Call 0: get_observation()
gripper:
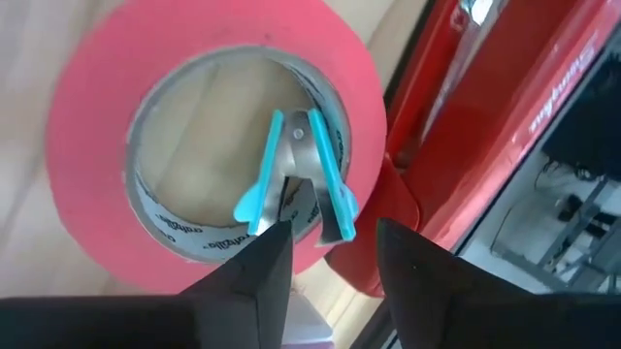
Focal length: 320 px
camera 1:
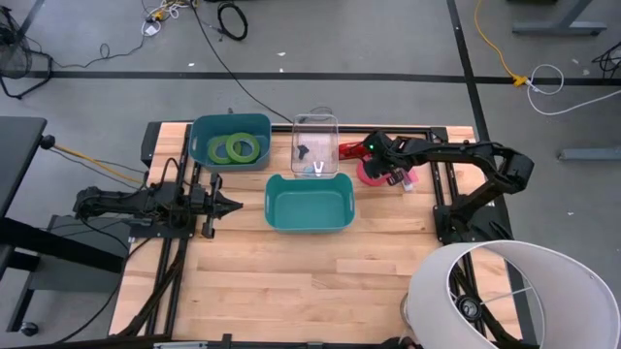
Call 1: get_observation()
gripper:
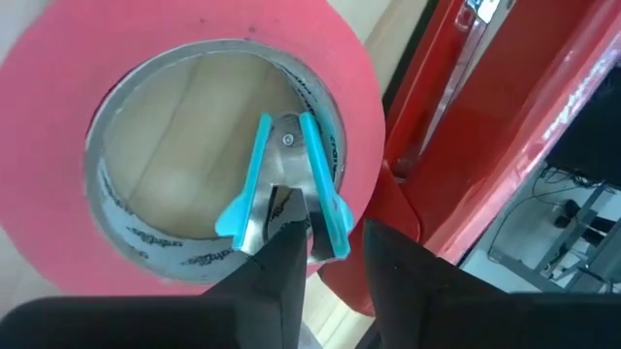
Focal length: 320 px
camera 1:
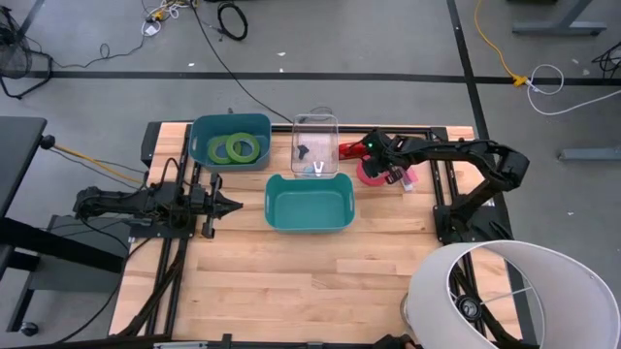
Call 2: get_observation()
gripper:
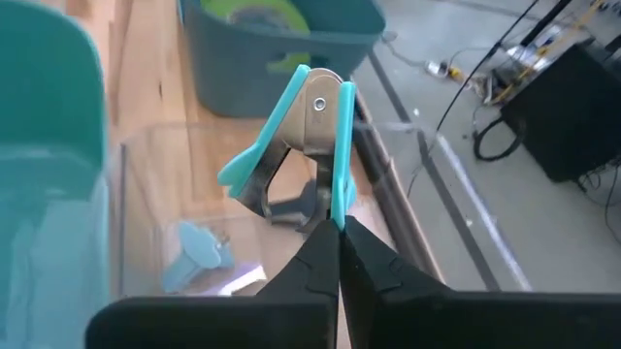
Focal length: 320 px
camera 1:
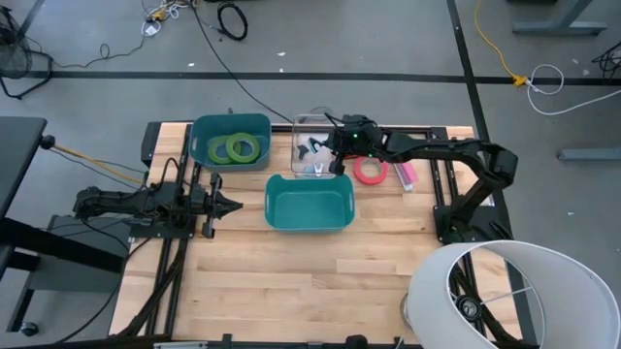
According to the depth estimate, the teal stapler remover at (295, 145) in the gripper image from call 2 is 110 millimetres from the camera.
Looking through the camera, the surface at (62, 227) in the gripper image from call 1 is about 82 millimetres away.
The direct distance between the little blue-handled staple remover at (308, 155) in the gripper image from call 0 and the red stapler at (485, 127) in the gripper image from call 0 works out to 69 millimetres.
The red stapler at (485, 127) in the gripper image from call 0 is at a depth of 119 millimetres.
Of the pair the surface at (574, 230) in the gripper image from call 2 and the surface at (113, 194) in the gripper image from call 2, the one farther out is the surface at (574, 230) in the gripper image from call 2.
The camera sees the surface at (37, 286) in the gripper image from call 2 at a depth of 201 millimetres.
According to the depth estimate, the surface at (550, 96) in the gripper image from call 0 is 112 millimetres from the camera.
